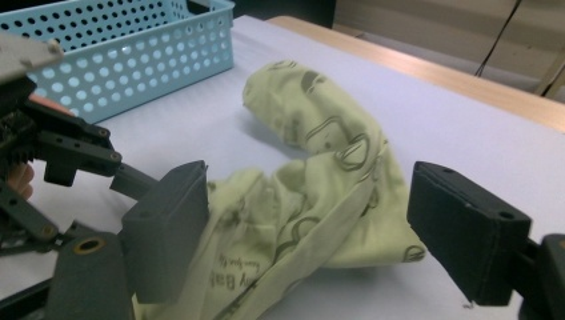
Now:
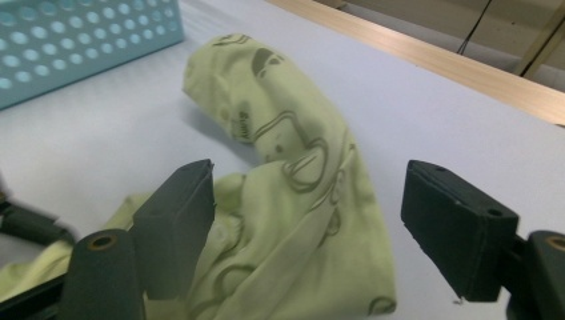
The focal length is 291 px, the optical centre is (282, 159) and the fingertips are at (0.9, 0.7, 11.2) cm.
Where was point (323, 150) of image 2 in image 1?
[366, 141]
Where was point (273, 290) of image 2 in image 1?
[333, 236]
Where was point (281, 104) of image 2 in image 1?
[328, 112]
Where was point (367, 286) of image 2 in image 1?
[402, 238]
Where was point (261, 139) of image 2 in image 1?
[312, 139]
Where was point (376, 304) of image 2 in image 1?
[410, 251]
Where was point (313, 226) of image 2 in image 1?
[362, 192]
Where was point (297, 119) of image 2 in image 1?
[343, 121]
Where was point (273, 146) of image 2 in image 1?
[323, 143]
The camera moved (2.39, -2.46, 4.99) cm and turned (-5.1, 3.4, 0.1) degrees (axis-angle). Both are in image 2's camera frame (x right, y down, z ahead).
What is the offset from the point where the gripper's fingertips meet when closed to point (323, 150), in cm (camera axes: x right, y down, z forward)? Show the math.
Match in image 1: (366, 141)
Lens distortion: small
Corrected for the turn = (366, 141) rotated by (5.1, -3.4, -0.1) degrees = (348, 115)
Parallax in y = 115 − 150 = -35 px
Pixels from centre = 115 − 159 = -44 px
Depth = (focal length × move down − pixels from centre × move ahead) ÷ parallax = (291 × (-2.46) − (-44) × 4.99) ÷ (-35) = (-715.86 − (-219.56)) ÷ (-35) = -496.3 ÷ (-35) = 14.2 cm
Right of the camera = (x − centre x) × depth ÷ focal length = (323 − 282) × 14.2 ÷ 291 = 2.0 cm
Down from the camera = (y − centre y) × depth ÷ focal length = (150 − 159) × 14.2 ÷ 291 = -0.4 cm
Offset = (right, down, depth) − fingertips = (2.0, -0.4, 14.2) − (0.9, 0.7, 11.2) = (1.1, -1.1, 3.0) cm
Would the fingertips close on that exact spot? no
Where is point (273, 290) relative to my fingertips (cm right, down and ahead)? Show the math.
Match in image 1: (333, 236)
Lens distortion: small
Corrected for the turn = (333, 236) rotated by (5.1, -3.4, -0.1) degrees = (315, 208)
Parallax in y = 208 − 290 = -82 px
Pixels from centre = 208 − 159 = 49 px
Depth = (focal length × move down − pixels from centre × move ahead) ÷ parallax = (291 × (-2.46) − 49 × 4.99) ÷ (-82) = (-715.86 − 244.51) ÷ (-82) = -960.37 ÷ (-82) = 11.7 cm
Right of the camera = (x − centre x) × depth ÷ focal length = (273 − 282) × 11.7 ÷ 291 = -0.4 cm
Down from the camera = (y − centre y) × depth ÷ focal length = (290 − 159) × 11.7 ÷ 291 = 5.3 cm
Offset = (right, down, depth) − fingertips = (-0.4, 5.3, 11.7) − (0.9, 0.7, 11.2) = (-1.3, 4.6, 0.5) cm
Would the fingertips close on that exact spot? no
